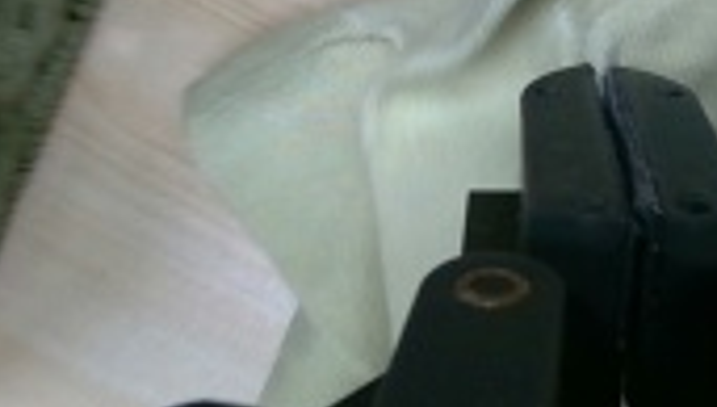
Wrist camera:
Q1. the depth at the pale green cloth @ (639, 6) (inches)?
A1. About 6.0 inches.

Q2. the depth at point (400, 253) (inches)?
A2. About 6.8 inches.

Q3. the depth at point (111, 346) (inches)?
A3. About 7.9 inches.

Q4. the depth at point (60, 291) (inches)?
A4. About 7.9 inches.

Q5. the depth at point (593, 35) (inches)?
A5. About 6.1 inches.

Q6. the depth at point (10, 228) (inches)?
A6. About 7.9 inches.

